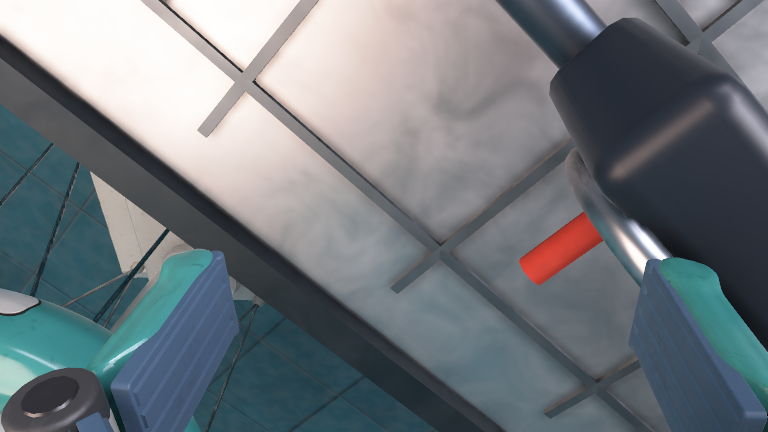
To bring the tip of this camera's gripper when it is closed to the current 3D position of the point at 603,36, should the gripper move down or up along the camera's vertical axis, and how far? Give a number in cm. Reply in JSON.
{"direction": "up", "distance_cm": 7.4}

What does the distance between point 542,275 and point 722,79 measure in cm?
9.6

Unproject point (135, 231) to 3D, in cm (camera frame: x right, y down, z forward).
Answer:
(-54.0, 3.4, 121.2)

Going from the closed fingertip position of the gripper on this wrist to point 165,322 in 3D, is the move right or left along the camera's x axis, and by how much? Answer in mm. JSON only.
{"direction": "left", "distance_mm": 54}

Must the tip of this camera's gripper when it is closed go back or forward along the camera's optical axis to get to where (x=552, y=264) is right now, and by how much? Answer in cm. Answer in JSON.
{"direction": "forward", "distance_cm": 5.8}

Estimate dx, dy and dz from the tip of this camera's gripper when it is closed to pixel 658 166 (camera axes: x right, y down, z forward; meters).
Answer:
(0.048, -0.029, -0.016)

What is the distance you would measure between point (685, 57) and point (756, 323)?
0.219 feet

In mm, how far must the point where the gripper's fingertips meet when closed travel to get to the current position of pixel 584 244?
78

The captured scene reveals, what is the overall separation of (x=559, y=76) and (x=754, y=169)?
7.3 centimetres

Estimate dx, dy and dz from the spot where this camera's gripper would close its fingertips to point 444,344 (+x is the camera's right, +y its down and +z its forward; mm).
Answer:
(39, 86, 320)

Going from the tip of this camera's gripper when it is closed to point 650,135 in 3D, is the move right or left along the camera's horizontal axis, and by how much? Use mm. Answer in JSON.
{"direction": "right", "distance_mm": 46}

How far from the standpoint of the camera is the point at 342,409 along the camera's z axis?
1732mm

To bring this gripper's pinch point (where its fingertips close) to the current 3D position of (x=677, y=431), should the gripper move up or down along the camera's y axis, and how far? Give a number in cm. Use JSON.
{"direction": "down", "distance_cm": 2.2}

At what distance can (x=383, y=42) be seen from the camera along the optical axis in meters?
0.343

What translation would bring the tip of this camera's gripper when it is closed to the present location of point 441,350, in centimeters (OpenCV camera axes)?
(3.7, 9.2, 32.4)

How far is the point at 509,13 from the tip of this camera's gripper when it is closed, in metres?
0.104

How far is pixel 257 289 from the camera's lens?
42.8 centimetres

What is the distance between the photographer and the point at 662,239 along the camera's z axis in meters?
0.129

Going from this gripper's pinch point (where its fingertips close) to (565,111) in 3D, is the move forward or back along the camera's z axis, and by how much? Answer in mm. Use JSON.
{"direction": "forward", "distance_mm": 25}

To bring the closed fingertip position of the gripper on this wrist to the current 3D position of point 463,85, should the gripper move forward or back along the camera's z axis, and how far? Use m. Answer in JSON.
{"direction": "forward", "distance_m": 0.216}
